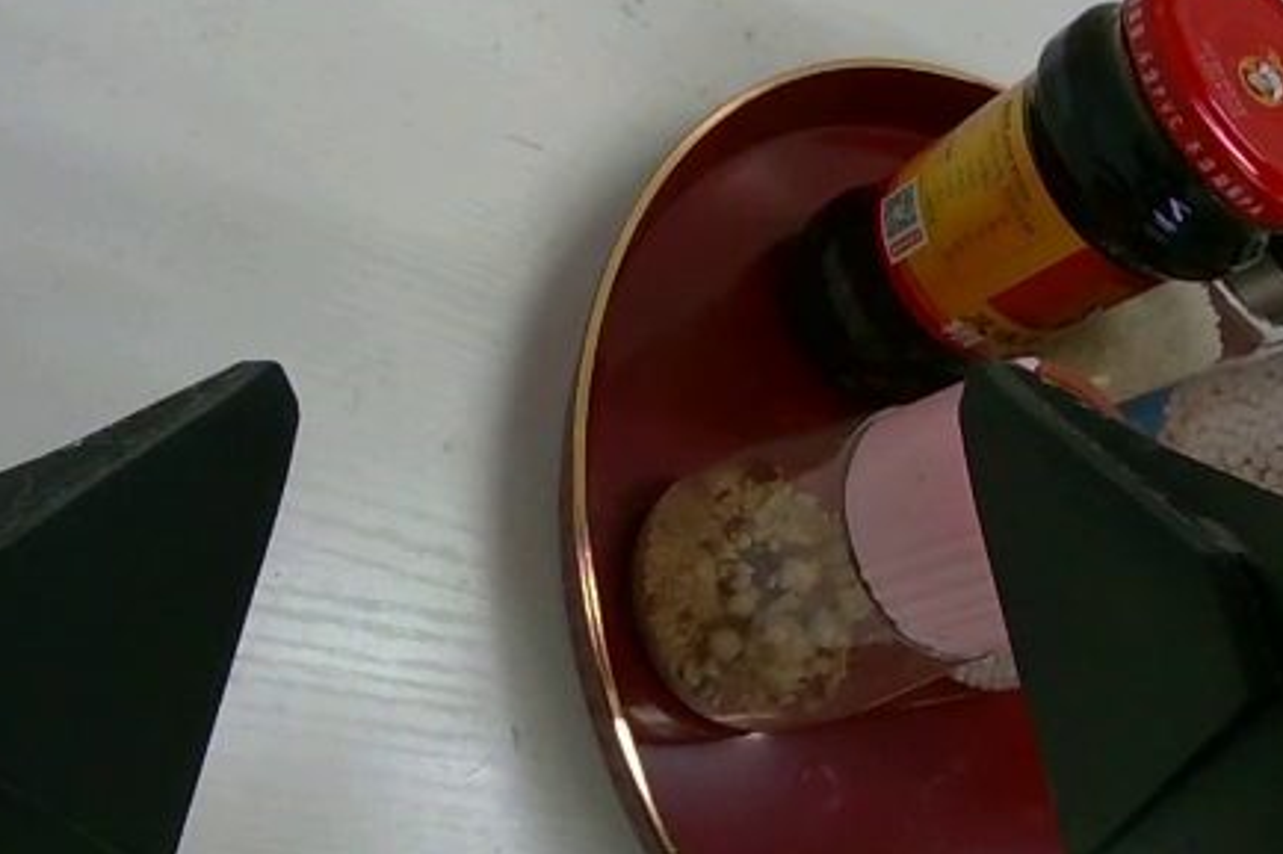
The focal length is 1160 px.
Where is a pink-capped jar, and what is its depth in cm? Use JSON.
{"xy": [814, 583], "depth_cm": 22.5}
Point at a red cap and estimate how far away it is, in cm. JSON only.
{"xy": [1249, 96], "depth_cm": 23.0}
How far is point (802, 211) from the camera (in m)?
0.35
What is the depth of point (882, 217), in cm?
29.4
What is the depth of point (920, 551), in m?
0.20
